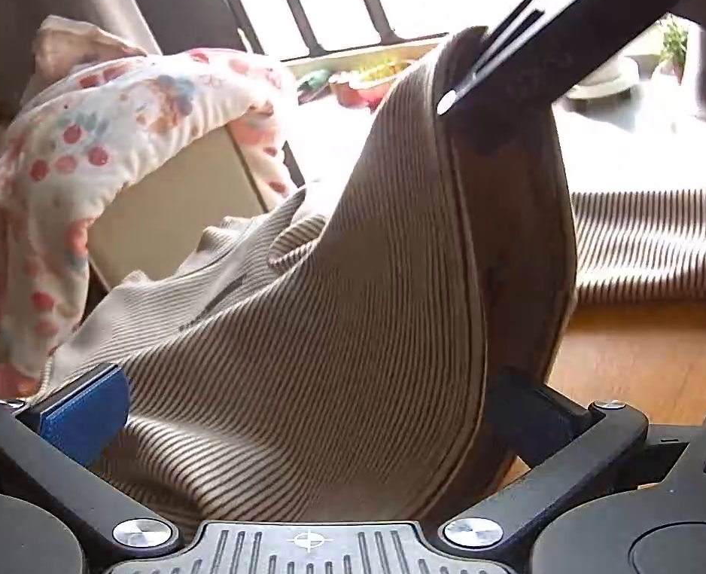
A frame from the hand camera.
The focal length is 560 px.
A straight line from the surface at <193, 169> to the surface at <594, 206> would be forty-seven centimetres long.
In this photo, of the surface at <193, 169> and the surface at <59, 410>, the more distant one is the surface at <193, 169>.
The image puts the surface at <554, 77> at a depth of thirteen centimetres.
